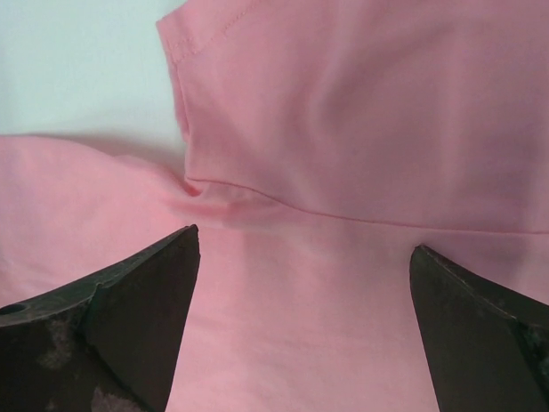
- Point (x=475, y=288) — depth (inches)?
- ~4 in
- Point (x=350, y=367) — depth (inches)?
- ~7 in
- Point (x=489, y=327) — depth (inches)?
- ~3 in
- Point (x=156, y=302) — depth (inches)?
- ~4 in
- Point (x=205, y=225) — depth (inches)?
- ~8 in
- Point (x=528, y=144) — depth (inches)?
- ~5 in
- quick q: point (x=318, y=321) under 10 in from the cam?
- yep
